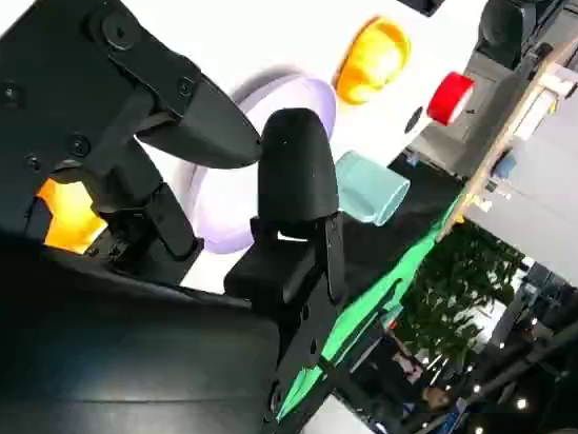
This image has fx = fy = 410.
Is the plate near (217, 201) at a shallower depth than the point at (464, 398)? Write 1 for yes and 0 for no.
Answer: 1
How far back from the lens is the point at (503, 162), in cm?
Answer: Close to 222.8 centimetres.
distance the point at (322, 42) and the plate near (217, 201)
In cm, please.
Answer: About 17.6 centimetres.
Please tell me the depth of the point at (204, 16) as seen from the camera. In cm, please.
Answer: About 26.2 centimetres.
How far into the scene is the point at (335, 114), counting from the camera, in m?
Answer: Roughly 0.431 metres from the viewpoint.
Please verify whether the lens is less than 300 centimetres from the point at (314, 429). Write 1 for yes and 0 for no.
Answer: 1
